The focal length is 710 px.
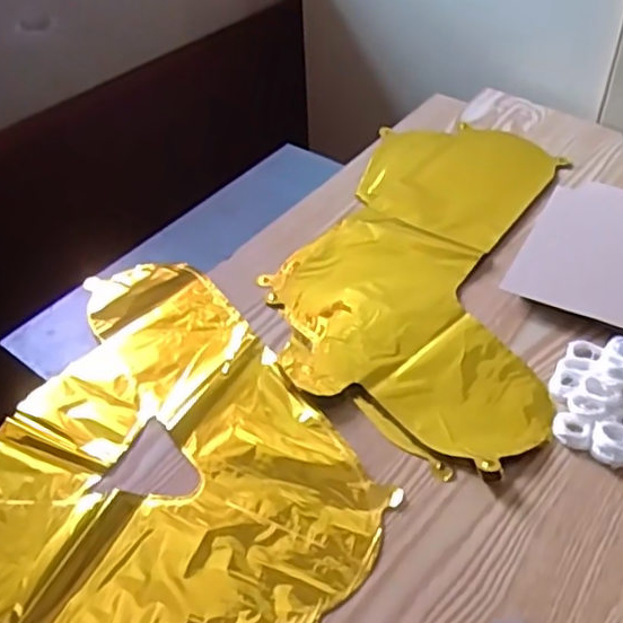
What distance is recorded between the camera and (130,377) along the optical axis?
1.839ft

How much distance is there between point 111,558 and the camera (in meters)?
0.45

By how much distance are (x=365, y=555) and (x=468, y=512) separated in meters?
0.08

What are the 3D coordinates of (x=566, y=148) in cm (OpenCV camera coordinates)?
(27.3, -17.6, 78.1)

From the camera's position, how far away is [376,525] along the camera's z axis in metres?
0.47

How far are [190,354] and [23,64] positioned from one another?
573 mm

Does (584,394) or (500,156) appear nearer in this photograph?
(584,394)

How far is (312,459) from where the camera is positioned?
50.0 cm

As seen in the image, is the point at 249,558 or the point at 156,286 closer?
the point at 249,558

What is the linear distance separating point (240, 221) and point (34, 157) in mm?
430

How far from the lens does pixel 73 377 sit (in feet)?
1.81

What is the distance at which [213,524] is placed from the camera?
0.47 metres

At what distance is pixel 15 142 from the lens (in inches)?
38.32

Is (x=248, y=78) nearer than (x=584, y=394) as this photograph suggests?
No

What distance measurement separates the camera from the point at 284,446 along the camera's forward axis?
508 millimetres

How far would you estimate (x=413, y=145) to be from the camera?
782 mm

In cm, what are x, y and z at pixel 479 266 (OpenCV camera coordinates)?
(14.9, -4.0, 64.5)

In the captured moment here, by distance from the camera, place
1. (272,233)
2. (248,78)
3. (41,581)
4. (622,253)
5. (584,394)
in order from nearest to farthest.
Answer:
(41,581)
(584,394)
(622,253)
(272,233)
(248,78)

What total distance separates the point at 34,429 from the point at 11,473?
4.0 cm

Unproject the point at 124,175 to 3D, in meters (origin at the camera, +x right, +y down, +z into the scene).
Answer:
(-0.324, -0.236, 1.218)

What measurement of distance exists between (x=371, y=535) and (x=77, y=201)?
86.2 cm

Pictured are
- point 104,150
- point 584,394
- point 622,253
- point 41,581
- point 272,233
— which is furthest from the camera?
point 104,150

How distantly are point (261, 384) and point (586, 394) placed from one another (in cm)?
23.7
